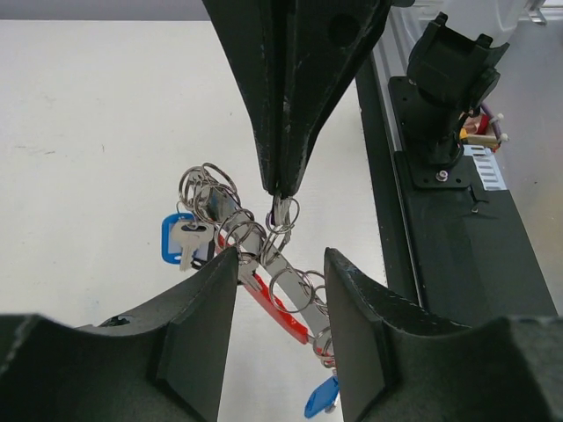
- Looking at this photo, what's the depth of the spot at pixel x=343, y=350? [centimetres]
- 10.5 centimetres
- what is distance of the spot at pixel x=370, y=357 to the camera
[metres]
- 0.072 metres
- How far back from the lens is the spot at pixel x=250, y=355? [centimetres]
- 32.5 centimetres
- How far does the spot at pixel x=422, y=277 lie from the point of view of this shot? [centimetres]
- 36.6 centimetres
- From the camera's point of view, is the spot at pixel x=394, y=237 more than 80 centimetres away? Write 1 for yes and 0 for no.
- 0
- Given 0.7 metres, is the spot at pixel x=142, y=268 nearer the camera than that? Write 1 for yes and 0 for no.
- 1
